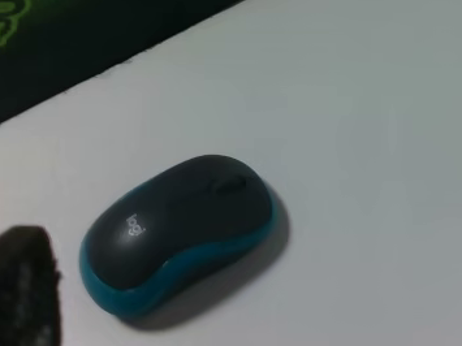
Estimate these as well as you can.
Test item: indicate whether the mouse is located left or right of the gripper. Left
Estimate how far from the lens the mouse is. Use m. 0.370 metres
